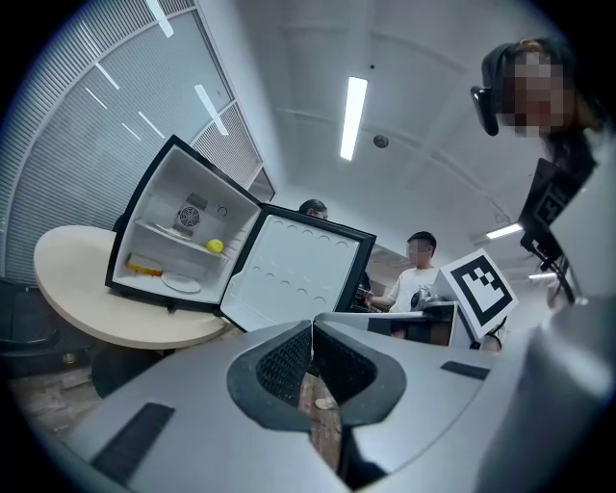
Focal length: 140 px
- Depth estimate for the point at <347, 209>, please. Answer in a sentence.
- The photo places the point at <347, 209> at a depth of 2.95 m.
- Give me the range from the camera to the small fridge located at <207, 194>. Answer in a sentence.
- The z-distance from the camera to the small fridge located at <207, 194> is 0.52 m.
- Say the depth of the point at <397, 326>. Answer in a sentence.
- The estimated depth of the point at <397, 326> from the camera is 0.09 m.
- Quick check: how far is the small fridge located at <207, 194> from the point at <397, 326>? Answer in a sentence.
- Between the small fridge located at <207, 194> and the point at <397, 326>, the distance is 0.72 m.
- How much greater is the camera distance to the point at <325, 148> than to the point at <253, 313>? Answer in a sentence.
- Depth-wise, the point at <325, 148> exceeds the point at <253, 313> by 2.17 m.
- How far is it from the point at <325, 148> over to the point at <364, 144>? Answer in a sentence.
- The point at <364, 144> lies at a distance from the point at <325, 148> of about 0.76 m.
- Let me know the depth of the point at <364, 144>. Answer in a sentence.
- In camera coordinates, the point at <364, 144> has a depth of 2.27 m.
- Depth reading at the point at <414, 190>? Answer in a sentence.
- In camera coordinates, the point at <414, 190> has a depth of 2.66 m.
